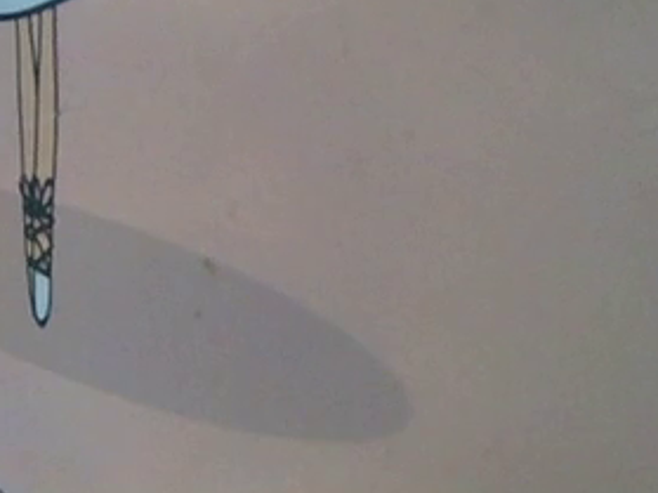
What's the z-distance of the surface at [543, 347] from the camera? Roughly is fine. 4 cm
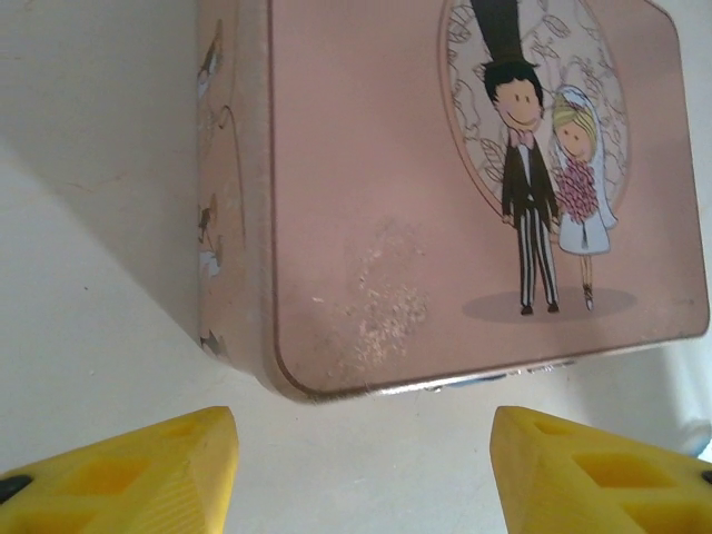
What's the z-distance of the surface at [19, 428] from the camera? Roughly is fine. 14 cm
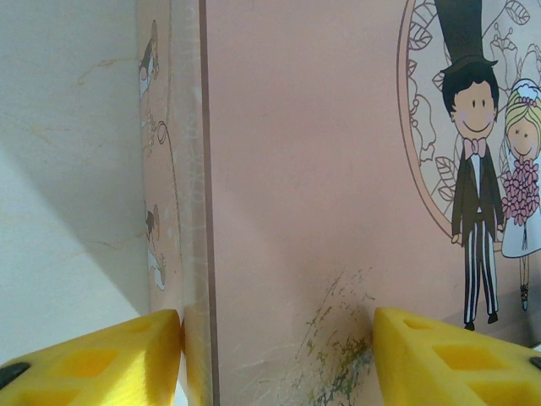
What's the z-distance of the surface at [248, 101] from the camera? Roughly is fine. 8 cm
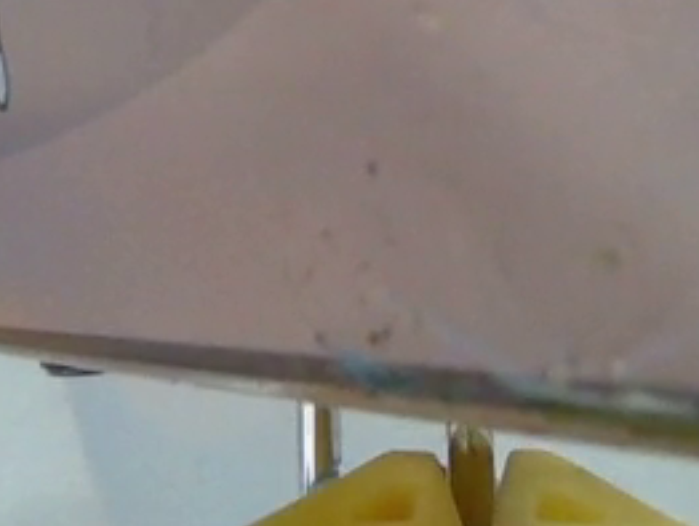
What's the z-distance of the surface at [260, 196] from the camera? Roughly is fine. 8 cm
